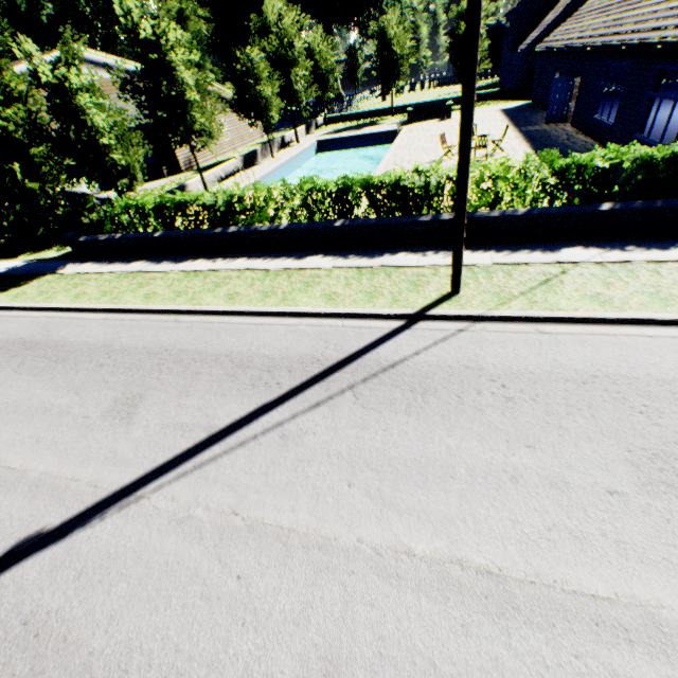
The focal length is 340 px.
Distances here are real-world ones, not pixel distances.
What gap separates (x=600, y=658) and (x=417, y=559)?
62.3 inches

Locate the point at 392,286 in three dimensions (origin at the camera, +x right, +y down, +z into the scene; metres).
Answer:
(1.25, -1.23, 7.92)

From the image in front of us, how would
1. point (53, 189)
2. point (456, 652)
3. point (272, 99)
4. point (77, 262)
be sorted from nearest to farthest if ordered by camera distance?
point (456, 652) < point (77, 262) < point (53, 189) < point (272, 99)

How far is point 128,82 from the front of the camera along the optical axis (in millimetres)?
14297

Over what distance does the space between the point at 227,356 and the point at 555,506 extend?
5.87 m

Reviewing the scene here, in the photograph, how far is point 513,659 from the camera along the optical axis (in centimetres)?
291

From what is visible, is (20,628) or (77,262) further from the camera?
(77,262)

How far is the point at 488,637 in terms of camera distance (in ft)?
9.98

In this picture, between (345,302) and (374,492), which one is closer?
(374,492)

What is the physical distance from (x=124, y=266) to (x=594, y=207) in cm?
1396

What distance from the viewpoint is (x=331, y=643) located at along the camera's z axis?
3.17m

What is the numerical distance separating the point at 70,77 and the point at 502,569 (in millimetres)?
15692

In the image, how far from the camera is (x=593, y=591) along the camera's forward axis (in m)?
3.18

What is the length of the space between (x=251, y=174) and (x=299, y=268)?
15759 mm

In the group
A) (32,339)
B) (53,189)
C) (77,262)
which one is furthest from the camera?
(53,189)

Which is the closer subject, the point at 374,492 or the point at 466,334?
the point at 374,492

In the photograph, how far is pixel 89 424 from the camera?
5.97m

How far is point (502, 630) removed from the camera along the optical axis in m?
3.06

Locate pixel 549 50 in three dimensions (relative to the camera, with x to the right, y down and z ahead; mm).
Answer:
(14112, -19373, 22750)

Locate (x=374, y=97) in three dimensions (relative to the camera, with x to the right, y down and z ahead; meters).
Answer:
(6.14, -41.72, 58.69)

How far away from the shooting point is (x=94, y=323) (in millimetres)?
8953

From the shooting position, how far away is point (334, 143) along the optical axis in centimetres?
2923

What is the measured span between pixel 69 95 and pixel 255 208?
724 centimetres
